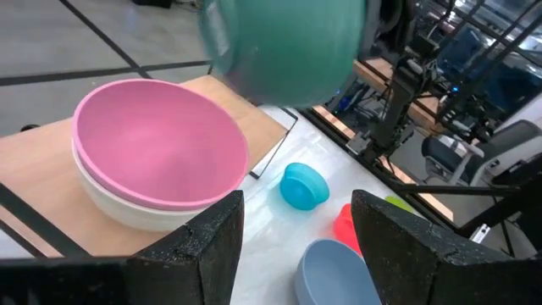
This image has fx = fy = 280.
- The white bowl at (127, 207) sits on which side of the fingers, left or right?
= left
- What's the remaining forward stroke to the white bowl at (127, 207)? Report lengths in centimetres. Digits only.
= 8
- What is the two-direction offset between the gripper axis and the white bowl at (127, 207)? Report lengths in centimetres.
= 12 left, 5 down
